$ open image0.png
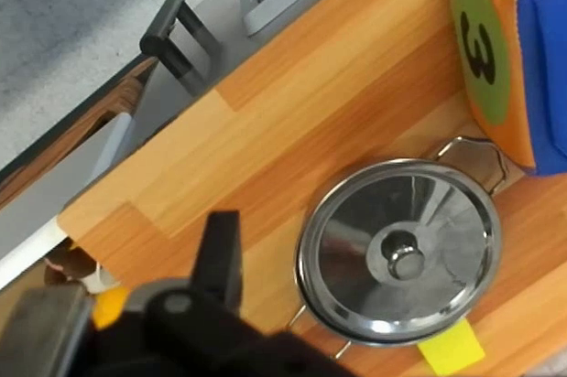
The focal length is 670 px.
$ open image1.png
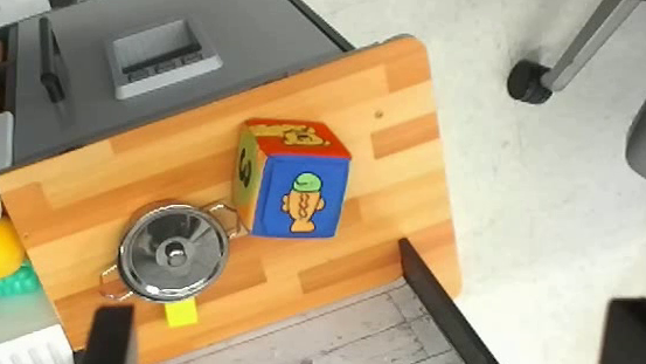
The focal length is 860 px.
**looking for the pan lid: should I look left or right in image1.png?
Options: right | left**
left

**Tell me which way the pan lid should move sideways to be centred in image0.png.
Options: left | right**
left

